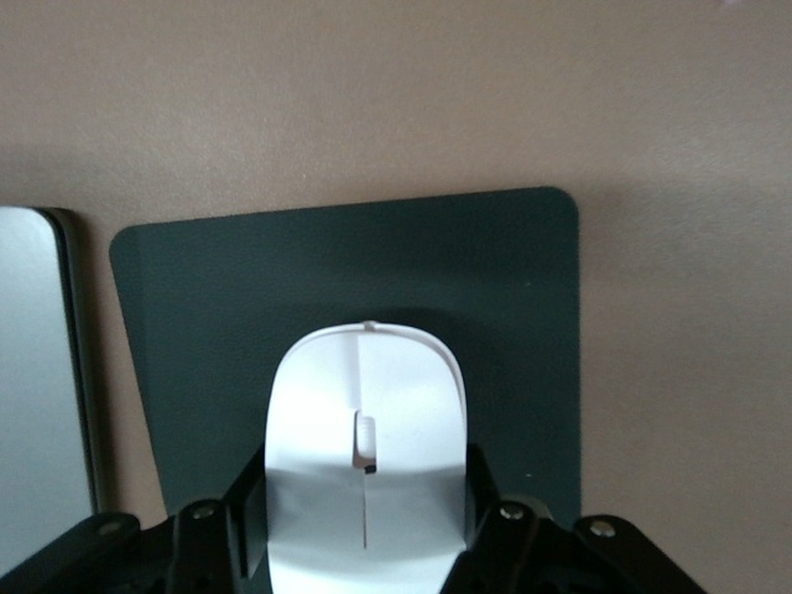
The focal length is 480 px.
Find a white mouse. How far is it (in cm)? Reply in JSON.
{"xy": [366, 439], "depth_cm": 13.0}
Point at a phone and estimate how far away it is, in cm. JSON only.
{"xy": [51, 485], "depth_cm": 17.6}
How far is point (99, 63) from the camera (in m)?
0.15
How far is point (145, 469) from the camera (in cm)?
18.5
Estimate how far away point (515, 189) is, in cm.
16.2
